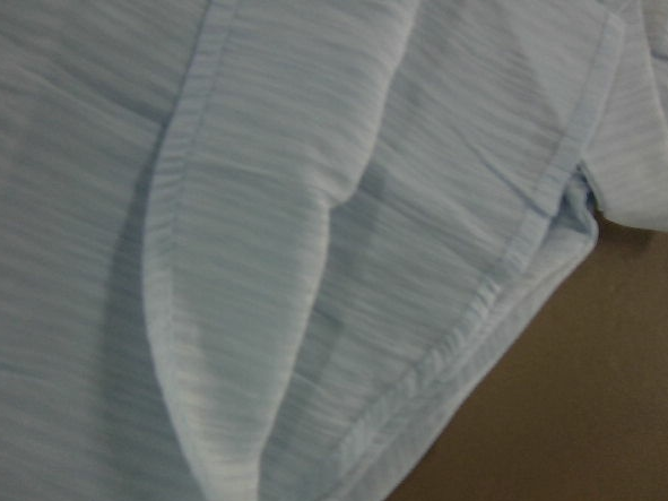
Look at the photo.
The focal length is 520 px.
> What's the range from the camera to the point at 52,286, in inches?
5.6 in
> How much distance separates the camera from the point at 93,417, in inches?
5.8 in
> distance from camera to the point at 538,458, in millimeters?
193 mm
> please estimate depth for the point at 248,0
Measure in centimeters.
15.7 cm
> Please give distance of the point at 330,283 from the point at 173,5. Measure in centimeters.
9.4 cm
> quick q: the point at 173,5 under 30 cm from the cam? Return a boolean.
true
